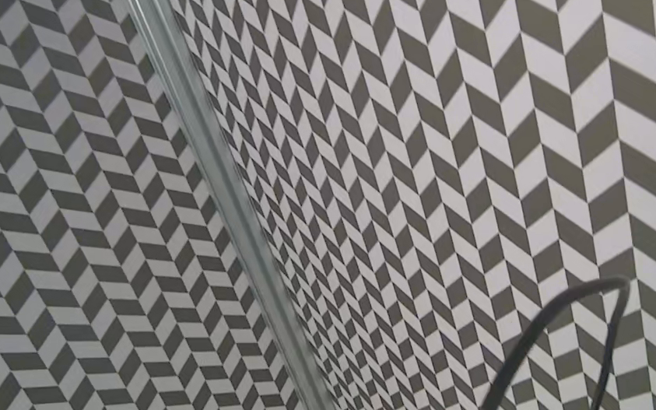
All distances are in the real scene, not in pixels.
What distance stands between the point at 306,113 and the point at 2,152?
29.8cm

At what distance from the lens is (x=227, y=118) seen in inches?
24.37

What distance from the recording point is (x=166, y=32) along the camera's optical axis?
0.611 metres

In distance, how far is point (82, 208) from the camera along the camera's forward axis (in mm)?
604

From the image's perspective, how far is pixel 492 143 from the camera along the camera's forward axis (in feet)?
1.037

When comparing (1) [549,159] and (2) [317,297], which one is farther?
(2) [317,297]

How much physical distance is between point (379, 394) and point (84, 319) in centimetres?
32.3

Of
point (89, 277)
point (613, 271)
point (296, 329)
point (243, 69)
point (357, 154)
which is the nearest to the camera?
point (613, 271)

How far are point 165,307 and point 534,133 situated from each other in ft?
1.637

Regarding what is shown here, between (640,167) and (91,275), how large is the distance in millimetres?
554

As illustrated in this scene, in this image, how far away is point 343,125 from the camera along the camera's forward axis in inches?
17.38

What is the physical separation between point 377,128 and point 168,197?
12.90 inches

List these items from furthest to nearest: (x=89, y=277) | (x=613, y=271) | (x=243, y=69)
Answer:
(x=89, y=277) > (x=243, y=69) > (x=613, y=271)

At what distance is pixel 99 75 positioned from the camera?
605 millimetres

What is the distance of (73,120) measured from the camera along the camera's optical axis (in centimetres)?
59.5

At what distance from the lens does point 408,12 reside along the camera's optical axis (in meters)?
0.333

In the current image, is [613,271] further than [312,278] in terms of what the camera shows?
No

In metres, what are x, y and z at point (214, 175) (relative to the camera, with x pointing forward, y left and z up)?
(0.656, 0.124, 0.030)

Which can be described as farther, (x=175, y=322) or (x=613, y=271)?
(x=175, y=322)

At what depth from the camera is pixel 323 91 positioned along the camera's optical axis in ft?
1.458

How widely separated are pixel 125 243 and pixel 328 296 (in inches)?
8.97

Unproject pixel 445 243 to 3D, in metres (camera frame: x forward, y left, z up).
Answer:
(0.392, -0.094, -0.029)

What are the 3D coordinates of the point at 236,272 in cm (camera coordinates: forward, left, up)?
(69.5, 10.6, -8.3)
